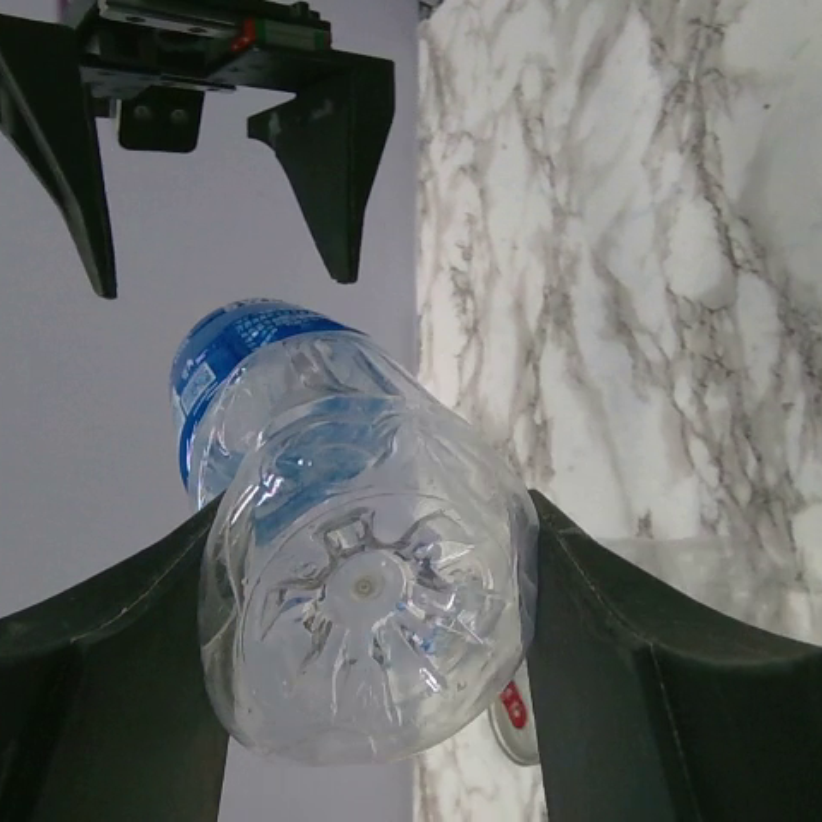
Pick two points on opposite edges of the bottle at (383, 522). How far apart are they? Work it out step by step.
Real size: about 6.0 cm
Endpoints: (208, 543), (531, 506)
Size in the image = sqrt((531 - 208)^2 + (543 - 506)^2) = 325 px
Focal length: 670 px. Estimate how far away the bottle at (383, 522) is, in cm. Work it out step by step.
Depth = focal length * real size / size in the image = 670 * 6.0 / 325 = 12.4 cm
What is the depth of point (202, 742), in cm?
10.4
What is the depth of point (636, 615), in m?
0.08
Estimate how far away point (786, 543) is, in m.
0.37
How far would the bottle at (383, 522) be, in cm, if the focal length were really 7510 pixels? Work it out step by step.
Depth = focal length * real size / size in the image = 7510 * 6.0 / 325 = 138.6 cm
